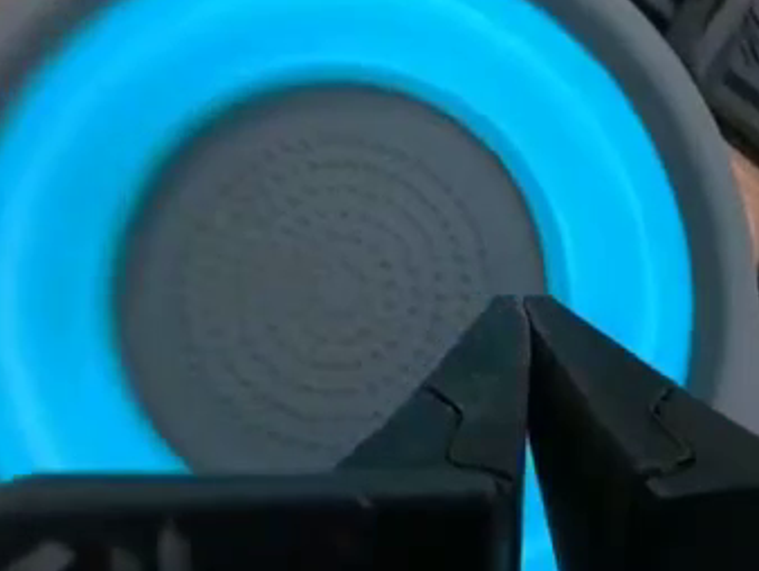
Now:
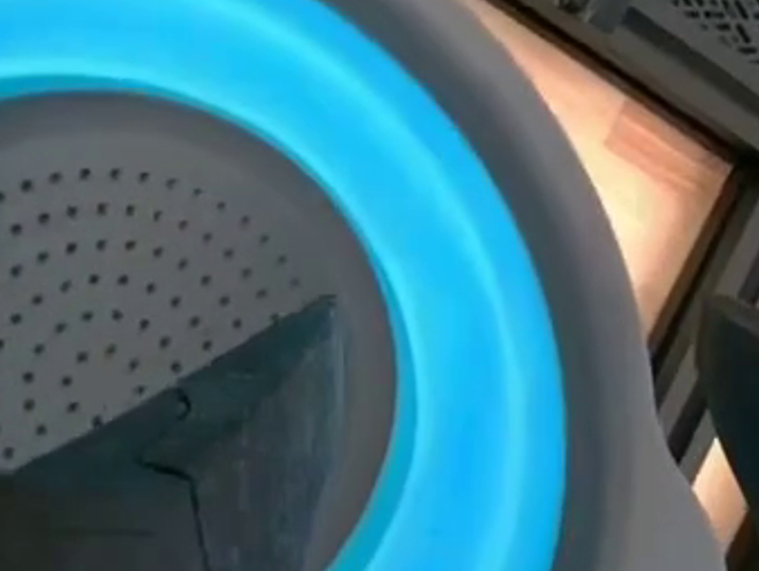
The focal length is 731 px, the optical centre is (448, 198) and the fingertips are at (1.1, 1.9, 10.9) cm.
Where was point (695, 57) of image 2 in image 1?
out of view
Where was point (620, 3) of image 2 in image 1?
[722, 69]
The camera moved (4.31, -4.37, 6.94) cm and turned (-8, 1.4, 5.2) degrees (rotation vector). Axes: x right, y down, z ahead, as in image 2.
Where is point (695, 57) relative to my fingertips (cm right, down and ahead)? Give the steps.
In image 1: out of view, so can't triangulate
Depth by eye ≈ 20.0 cm
Right of the camera = (x − centre x) × depth / focal length = (695 − 448) × 20.0 / 731 = 6.8 cm
Down from the camera = (y − centre y) × depth / focal length = (57 − 198) × 20.0 / 731 = -3.9 cm
Offset = (right, down, depth) − fingertips = (6.8, -3.9, 20.0) − (1.1, 1.9, 10.9) = (5.7, -5.8, 9.1) cm
Between the fingers? no
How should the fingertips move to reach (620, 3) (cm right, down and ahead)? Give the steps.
In image 1: (722, 69)
Lens distortion: small
Without the rotation = (722, 69) rotated by (8, -1.4, -5.2) degrees = (694, -63)
Shift in x = 694 − 620 = 74 px
Pixels from centre = 694 − 448 = 246 px
Depth = (focal length × move right − pixels from centre × move ahead) / shift = (731 × 4.31 − 246 × 6.94) / 74 = (3150.61 − 1707.24) / 74 = 1443.37 / 74 = 19.5 cm
Right of the camera = (x − centre x) × depth / focal length = (620 − 448) × 19.5 / 731 = 4.6 cm
Down from the camera = (y − centre y) × depth / focal length = (3 − 198) × 19.5 / 731 = -5.2 cm
Offset = (right, down, depth) − fingertips = (4.6, -5.2, 19.5) − (1.1, 1.9, 10.9) = (3.5, -7.1, 8.6) cm
Between the fingers? no
